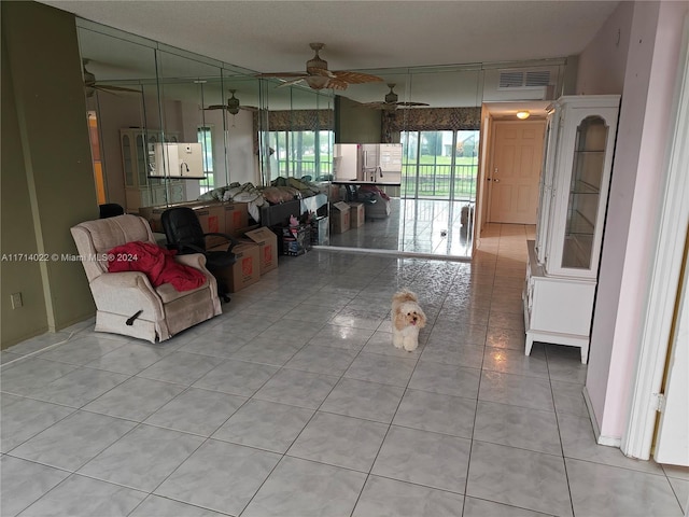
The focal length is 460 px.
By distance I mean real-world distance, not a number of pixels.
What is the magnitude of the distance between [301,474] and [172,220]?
2.96 metres

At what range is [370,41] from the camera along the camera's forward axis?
4.52 metres

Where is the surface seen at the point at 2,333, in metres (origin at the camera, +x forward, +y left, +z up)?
(3.46, 2.56, -0.56)

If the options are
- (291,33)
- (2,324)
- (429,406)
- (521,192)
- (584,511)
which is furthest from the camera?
(521,192)

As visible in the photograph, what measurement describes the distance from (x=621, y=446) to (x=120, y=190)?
445 cm

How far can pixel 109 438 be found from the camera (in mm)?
2418

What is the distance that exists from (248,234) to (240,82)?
220 centimetres

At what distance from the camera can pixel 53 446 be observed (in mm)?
2355

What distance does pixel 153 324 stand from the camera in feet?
11.6

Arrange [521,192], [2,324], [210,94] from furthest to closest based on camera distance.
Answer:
[521,192]
[210,94]
[2,324]

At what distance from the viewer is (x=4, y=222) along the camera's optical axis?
340 centimetres

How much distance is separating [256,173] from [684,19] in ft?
18.2

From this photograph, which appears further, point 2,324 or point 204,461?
point 2,324

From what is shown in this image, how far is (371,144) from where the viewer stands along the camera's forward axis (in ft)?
21.8

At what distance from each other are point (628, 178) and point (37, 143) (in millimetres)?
3970

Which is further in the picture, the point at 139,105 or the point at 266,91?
the point at 266,91

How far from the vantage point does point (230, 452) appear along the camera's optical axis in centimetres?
231

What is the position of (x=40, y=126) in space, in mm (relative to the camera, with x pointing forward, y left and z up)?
(3531, 2323, 1007)

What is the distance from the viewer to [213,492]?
204 cm

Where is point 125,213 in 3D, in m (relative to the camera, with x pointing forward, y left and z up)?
(4.42, 2.10, 0.43)

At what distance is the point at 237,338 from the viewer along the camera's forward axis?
12.2 ft

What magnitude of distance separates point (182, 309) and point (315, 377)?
134cm
